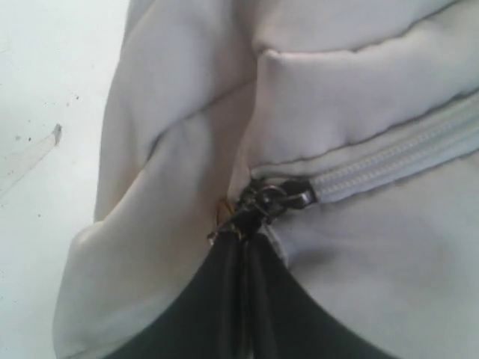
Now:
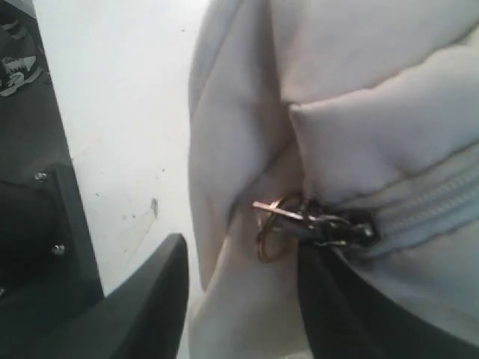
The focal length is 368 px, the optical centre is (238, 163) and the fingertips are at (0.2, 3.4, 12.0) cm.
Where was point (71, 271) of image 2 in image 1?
out of view
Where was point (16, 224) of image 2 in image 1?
out of view
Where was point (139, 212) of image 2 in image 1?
[37, 136]
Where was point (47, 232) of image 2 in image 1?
out of view
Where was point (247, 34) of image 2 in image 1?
out of view
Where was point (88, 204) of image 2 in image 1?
out of view
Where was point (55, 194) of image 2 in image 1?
out of view
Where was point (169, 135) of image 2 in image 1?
[92, 63]
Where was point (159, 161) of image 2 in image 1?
[74, 89]
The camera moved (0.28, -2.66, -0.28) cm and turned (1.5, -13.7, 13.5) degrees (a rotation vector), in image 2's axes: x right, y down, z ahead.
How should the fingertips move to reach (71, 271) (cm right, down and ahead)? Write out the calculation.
Same point in image 1: out of view, so can't triangulate
Depth by eye ≈ 30.4 cm
Right of the camera ≈ -13.6 cm
Down from the camera ≈ 8.8 cm
From the fingertips = (right, down, depth) - fingertips = (-13.6, 8.8, 30.4) - (0.2, 3.4, 12.0) = (-13.8, 5.4, 18.4) cm
Between the fingers? no
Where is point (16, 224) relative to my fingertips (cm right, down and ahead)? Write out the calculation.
Same point in image 1: out of view, so can't triangulate
Depth by eye ≈ 28.5 cm
Right of the camera ≈ -17.0 cm
Down from the camera ≈ 4.7 cm
From the fingertips = (right, down, depth) - fingertips = (-17.0, 4.7, 28.5) - (0.2, 3.4, 12.0) = (-17.2, 1.3, 16.5) cm
Between the fingers? no
